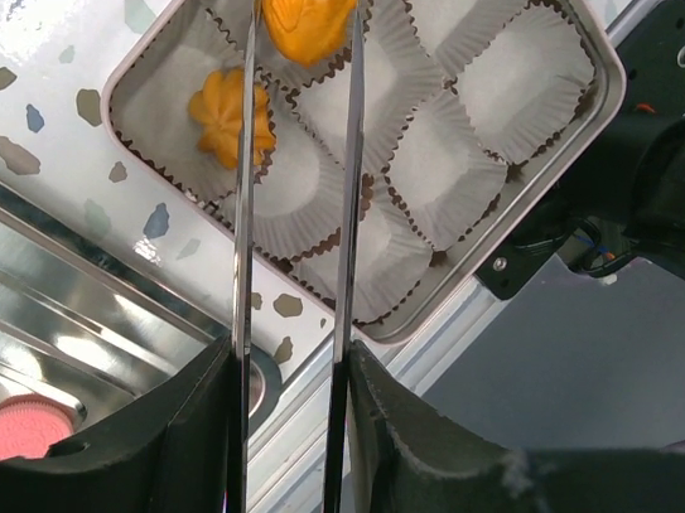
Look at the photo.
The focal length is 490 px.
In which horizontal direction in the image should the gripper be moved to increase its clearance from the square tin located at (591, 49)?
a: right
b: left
b
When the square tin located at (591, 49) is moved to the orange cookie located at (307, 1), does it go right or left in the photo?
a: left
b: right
a
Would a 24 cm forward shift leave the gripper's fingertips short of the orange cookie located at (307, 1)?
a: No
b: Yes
a
